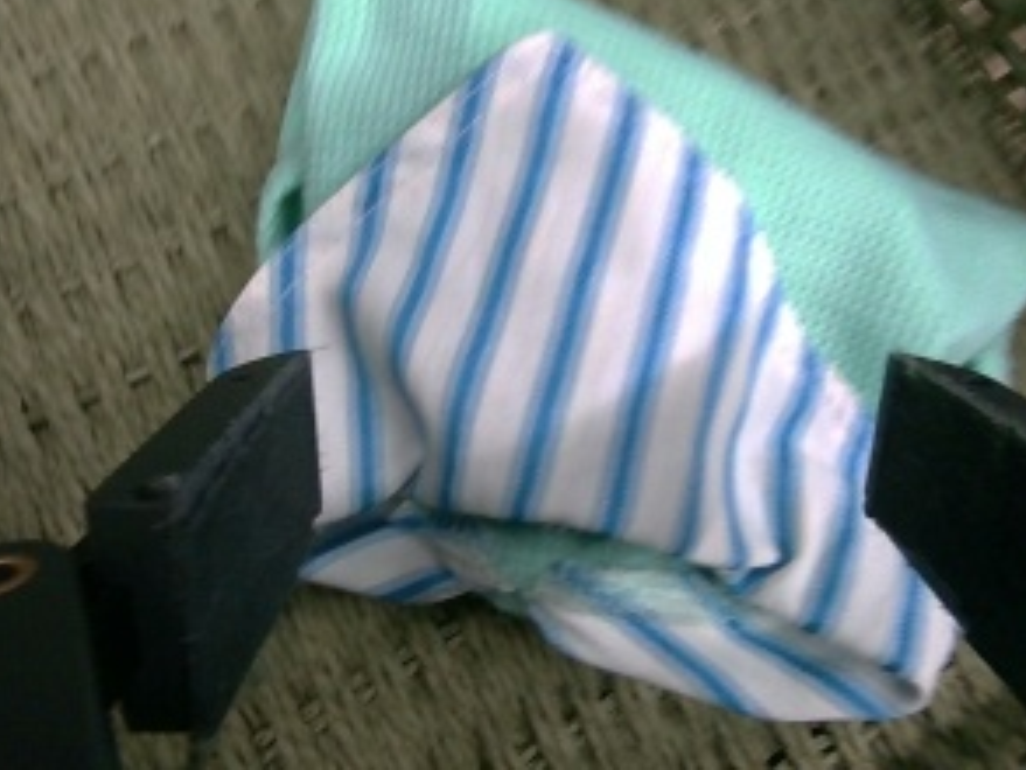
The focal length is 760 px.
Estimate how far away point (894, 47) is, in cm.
19.7
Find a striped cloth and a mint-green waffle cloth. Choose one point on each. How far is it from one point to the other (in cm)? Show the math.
Striped cloth: at (597, 428), depth ≈ 14.2 cm
Mint-green waffle cloth: at (912, 264), depth ≈ 15.7 cm
Offset in the image plane ≈ 7.5 cm
Depth offset = 15.7 - 14.2 = 1.5 cm
Total distance = sqrt(offset in the image plane^2 + depth offset^2) = sqrt(7.5^2 + 1.5^2) = 7.6 cm
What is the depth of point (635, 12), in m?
0.192
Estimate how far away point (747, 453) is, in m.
0.145
